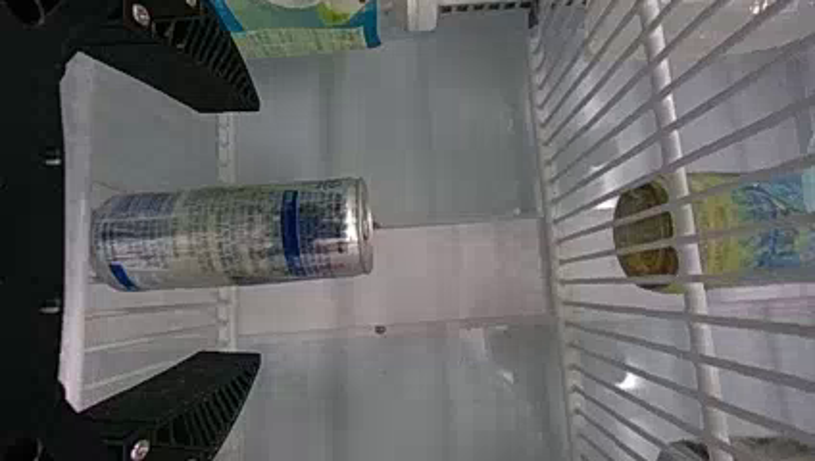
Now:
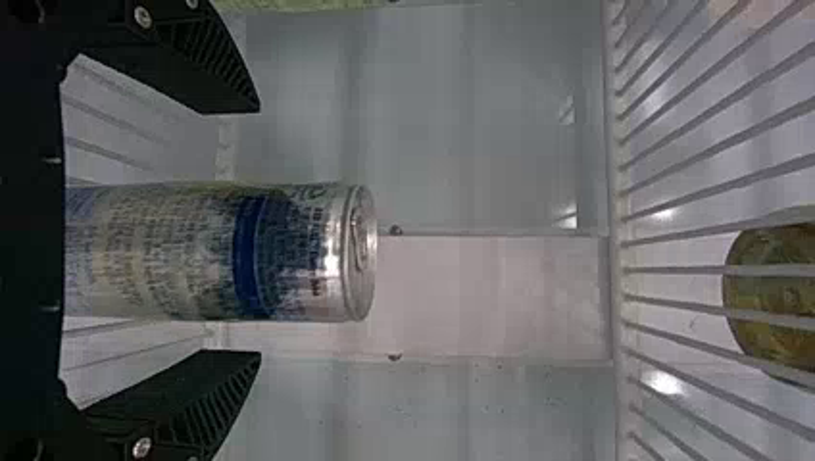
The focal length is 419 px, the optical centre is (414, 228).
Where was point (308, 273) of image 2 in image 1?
[335, 238]
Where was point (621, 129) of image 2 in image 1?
[545, 134]
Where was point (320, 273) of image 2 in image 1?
[343, 239]
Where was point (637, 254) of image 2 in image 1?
[564, 227]
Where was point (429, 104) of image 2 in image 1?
[395, 122]
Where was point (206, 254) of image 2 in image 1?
[262, 230]
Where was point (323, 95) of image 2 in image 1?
[306, 117]
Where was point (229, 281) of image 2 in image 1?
[279, 248]
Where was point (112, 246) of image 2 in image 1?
[193, 230]
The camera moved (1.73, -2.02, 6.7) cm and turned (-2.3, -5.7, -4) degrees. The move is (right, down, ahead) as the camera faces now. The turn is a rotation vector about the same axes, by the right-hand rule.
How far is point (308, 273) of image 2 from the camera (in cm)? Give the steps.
Match in image 1: (335, 238)
Lens distortion: small
Corrected for the turn = (335, 238) rotated by (2.3, 5.7, 4) degrees = (378, 217)
Parallax in x = 378 - 308 = 70 px
Pixels from centre = 378 - 414 = -36 px
Depth = (focal length * move right - pixels from centre * move ahead) / parallax = (419 * 1.73 - (-36) * 6.7) / 70 = (724.87 - (-241.2)) / 70 = 966.07 / 70 = 13.8 cm
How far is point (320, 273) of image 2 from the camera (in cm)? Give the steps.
Match in image 1: (343, 239)
Lens distortion: small
Corrected for the turn = (343, 239) rotated by (2.3, 5.7, 4) degrees = (385, 219)
Parallax in x = 385 - 320 = 65 px
Pixels from centre = 385 - 414 = -29 px
Depth = (focal length * move right - pixels from centre * move ahead) / parallax = (419 * 1.73 - (-29) * 6.7) / 65 = (724.87 - (-194.3)) / 65 = 919.17 / 65 = 14.1 cm
